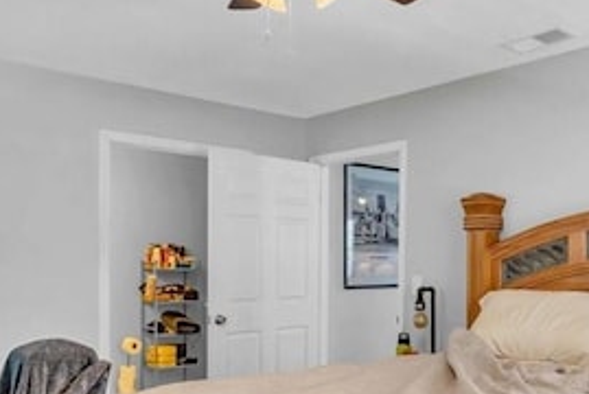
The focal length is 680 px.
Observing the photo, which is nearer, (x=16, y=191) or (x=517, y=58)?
(x=517, y=58)

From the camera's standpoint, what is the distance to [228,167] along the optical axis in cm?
461

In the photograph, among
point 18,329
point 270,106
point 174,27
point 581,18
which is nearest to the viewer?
point 581,18

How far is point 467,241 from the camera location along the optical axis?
3.76m

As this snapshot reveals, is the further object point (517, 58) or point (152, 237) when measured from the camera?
point (152, 237)

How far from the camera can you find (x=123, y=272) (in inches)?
213

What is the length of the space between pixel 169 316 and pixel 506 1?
3.54 meters

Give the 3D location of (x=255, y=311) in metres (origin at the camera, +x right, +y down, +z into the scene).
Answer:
(-0.24, 0.77, 4.61)

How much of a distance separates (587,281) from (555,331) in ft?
1.63

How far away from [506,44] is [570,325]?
4.67ft

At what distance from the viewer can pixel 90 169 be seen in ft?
14.2

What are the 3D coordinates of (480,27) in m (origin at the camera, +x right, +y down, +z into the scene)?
(0.85, -0.77, 3.09)

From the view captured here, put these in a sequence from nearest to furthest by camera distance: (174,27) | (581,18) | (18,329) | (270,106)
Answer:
(581,18)
(174,27)
(18,329)
(270,106)

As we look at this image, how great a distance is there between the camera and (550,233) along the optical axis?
326 cm

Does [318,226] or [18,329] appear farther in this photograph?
[318,226]

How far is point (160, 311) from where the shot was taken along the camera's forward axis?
540 cm

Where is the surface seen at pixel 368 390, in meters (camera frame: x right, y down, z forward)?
(0.24, 0.64, 2.19)

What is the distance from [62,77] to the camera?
14.1 feet

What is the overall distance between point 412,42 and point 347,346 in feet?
8.65

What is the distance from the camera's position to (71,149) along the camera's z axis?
4291 millimetres

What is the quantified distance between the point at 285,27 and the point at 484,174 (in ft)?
4.42

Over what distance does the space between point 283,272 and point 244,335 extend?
0.52 meters

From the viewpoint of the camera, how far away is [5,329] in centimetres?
404
